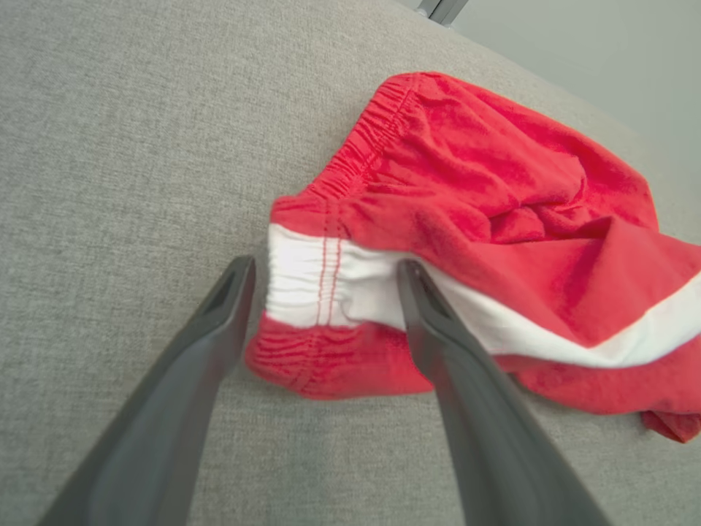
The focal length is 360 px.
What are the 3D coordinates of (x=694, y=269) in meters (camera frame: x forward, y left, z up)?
(0.193, -0.178, -0.004)

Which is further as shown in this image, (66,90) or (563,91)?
(563,91)

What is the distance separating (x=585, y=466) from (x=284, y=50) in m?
0.269

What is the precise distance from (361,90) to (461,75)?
117mm

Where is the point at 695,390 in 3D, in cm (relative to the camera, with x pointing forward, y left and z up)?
(17.8, -16.5, -6.1)

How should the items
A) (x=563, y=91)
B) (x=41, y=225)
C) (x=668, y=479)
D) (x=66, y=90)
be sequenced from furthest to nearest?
(x=563, y=91) → (x=668, y=479) → (x=66, y=90) → (x=41, y=225)

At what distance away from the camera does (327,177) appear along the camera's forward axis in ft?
0.490

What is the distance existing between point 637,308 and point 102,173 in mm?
214

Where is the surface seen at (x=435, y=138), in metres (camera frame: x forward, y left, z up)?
(0.170, -0.040, 0.059)

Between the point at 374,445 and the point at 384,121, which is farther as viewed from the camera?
the point at 384,121

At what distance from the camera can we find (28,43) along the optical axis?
12.6 centimetres

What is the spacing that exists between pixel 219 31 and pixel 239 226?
0.118 metres

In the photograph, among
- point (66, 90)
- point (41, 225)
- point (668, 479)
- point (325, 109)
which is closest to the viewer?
point (41, 225)

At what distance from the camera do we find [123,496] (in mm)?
50

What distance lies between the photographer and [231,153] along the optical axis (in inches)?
5.89

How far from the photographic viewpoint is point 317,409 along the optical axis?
0.424 ft

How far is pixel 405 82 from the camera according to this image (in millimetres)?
174

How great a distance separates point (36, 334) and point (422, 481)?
144 millimetres

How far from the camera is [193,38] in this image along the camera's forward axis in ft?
0.547

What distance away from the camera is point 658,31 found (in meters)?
0.676

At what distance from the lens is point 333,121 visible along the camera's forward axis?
0.187m

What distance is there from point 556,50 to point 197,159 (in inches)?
32.62

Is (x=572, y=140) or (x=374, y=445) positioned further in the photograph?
(x=572, y=140)
